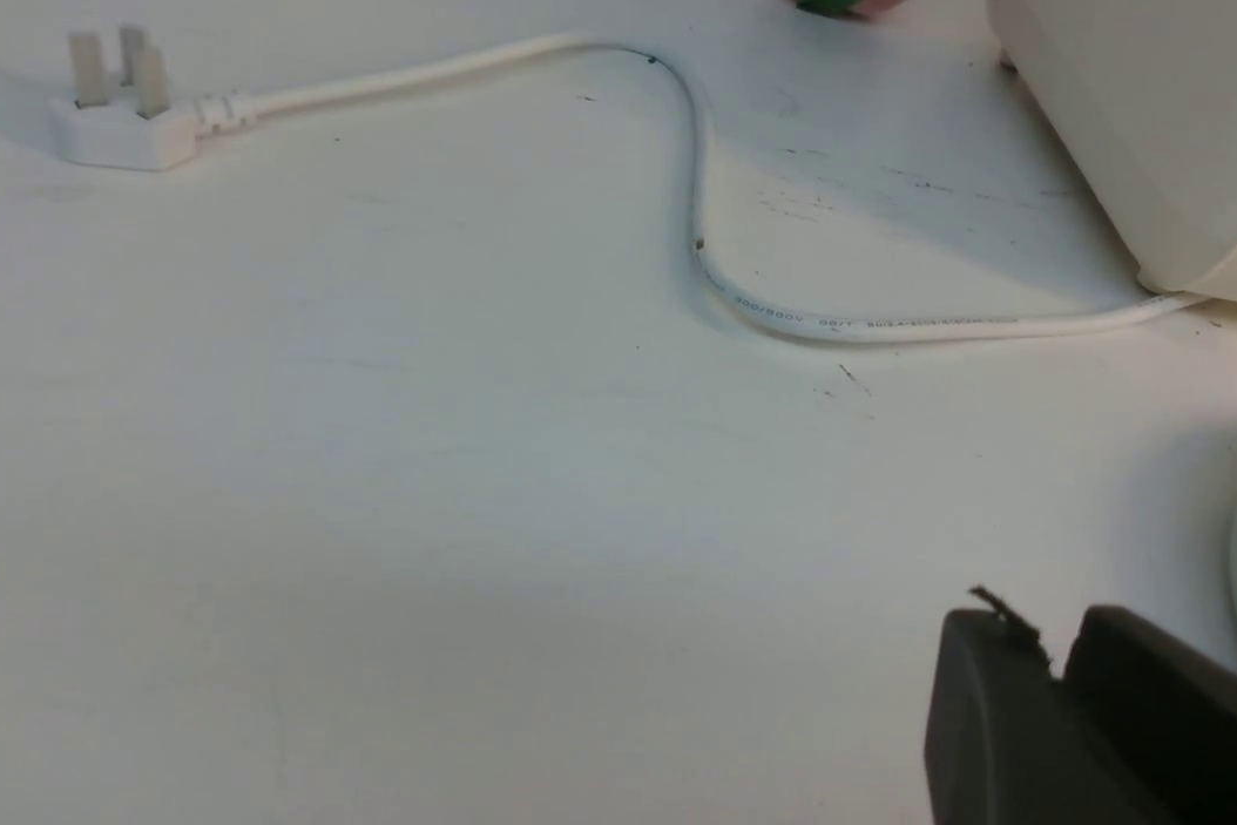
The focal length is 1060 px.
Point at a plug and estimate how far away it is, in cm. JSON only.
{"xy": [122, 128], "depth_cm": 29.4}
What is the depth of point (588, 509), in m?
0.25
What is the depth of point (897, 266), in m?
0.35
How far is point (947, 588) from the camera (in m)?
0.26
